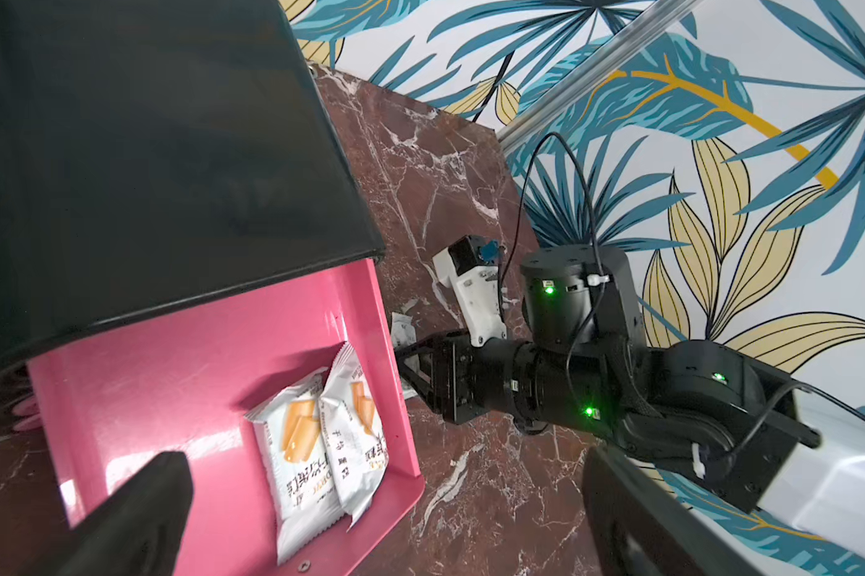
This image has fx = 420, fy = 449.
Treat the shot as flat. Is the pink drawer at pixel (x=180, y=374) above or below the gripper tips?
above
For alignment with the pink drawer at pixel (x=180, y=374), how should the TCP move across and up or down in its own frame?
left: 4.1 in, down: 2.6 in
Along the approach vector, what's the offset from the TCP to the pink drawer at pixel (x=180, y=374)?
3.7 in
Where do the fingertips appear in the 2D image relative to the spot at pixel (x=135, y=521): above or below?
above
